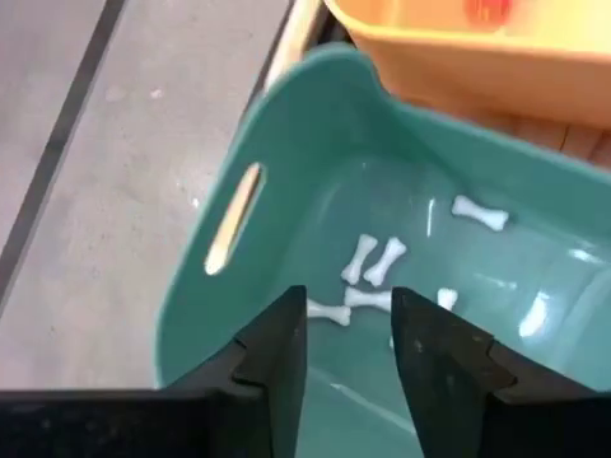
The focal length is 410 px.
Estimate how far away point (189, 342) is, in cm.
15.5
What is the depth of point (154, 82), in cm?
124.5
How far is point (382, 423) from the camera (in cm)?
19.1
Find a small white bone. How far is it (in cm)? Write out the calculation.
Position in the image: (491, 216)
Opposite edges: (454, 203), (505, 223)
Size in pixels = √((505 − 454)² + (223 − 203)²) = 55 px
Physical size ≈ 2.4 cm
Depth = focal length × physical size / size in pixels = 410 × 2.4 / 55 = 17.9 cm
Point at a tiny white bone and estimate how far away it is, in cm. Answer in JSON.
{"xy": [336, 313], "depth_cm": 20.3}
